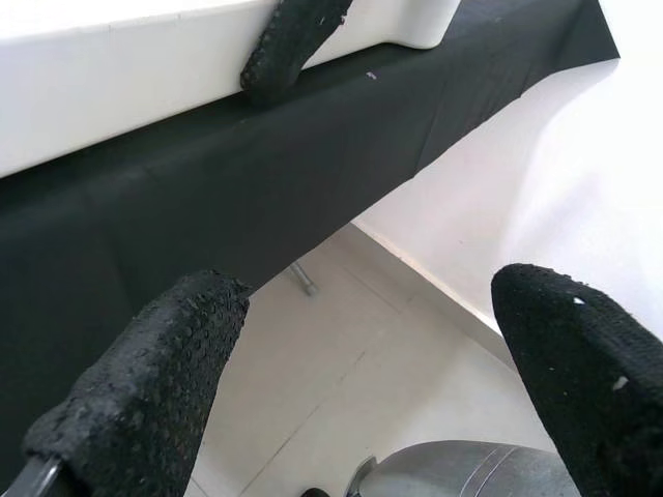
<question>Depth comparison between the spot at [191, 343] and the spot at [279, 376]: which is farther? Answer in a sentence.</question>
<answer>That would be the spot at [279, 376].</answer>
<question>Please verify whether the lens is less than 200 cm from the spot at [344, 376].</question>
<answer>Yes.</answer>
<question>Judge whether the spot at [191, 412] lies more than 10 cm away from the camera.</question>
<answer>No.</answer>
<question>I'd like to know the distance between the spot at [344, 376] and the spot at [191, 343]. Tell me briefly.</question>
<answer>approx 88 cm</answer>
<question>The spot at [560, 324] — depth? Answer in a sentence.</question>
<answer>The camera is 8 cm from the spot at [560, 324].</answer>
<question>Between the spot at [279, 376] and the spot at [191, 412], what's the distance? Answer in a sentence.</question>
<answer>It's about 84 cm.</answer>
